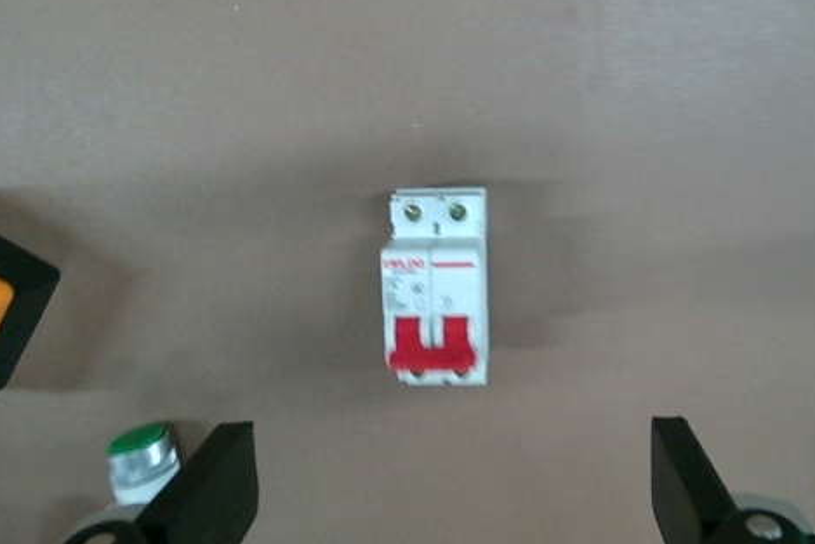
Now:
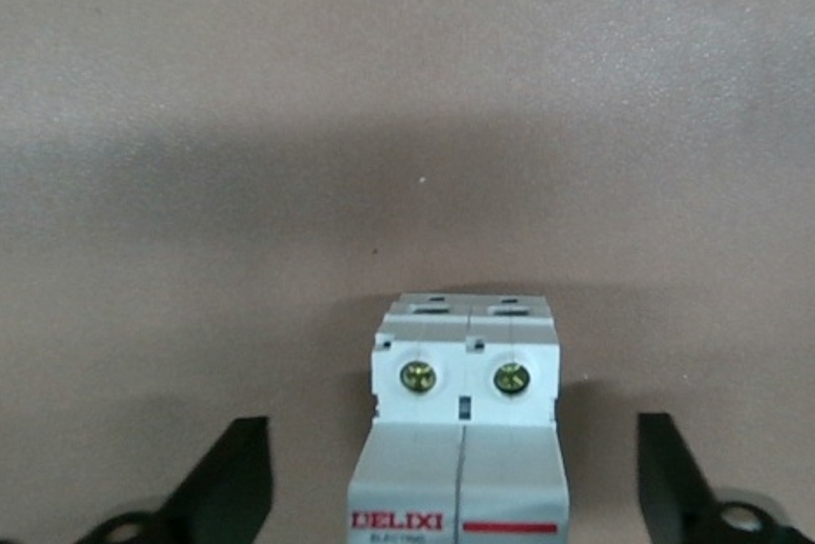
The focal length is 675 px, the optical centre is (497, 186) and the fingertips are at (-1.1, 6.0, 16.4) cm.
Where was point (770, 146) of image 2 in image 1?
[607, 99]
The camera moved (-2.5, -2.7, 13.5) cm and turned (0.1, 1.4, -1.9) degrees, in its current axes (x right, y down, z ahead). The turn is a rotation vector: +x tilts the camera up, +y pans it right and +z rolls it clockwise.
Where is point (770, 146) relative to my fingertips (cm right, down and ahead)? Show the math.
Same point in image 1: (607, 99)
Lens distortion: small
Corrected for the turn = (607, 99) rotated by (-0.1, -1.4, 1.9) degrees = (593, 104)
Shift in x = 593 - 770 = -177 px
Pixels from centre = 593 - 497 = 96 px
Depth = (focal length * move right - pixels from centre * move ahead) / shift = (675 * (-2.5) - 96 * 13.5) / (-177) = (-1687.5 - 1296) / (-177) = -2983.5 / (-177) = 16.9 cm
Right of the camera = (x - centre x) * depth / focal length = (770 - 497) * 16.9 / 675 = 6.8 cm
Down from the camera = (y - centre y) * depth / focal length = (146 - 186) * 16.9 / 675 = -1.0 cm
From the fingertips = (right, down, depth) - fingertips = (6.8, -1.0, 16.9) - (-1.1, 6.0, 16.4) = (7.9, -7.0, 0.5) cm
Between the fingers? no
